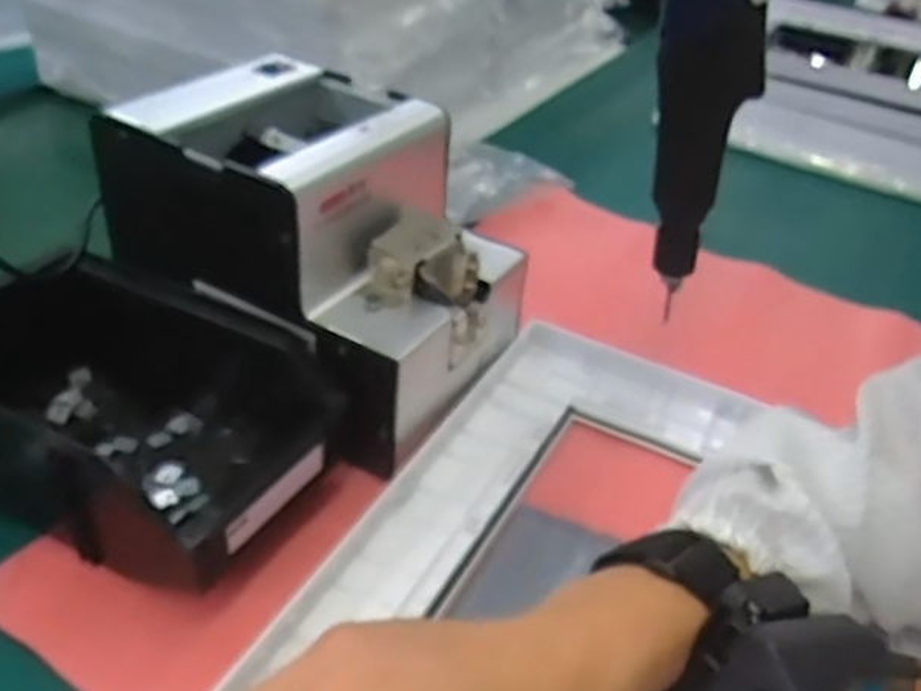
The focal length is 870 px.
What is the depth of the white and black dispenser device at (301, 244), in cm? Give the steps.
Edge pixels: (111, 106), (456, 404)
True size ≈ 23.4 cm
Apparent size = sqrt((456 - 111)^2 + (404 - 106)^2) = 456 px
Distance from the camera = focal length * true size / apparent size = 870 * 23.4 / 456 = 44.6 cm
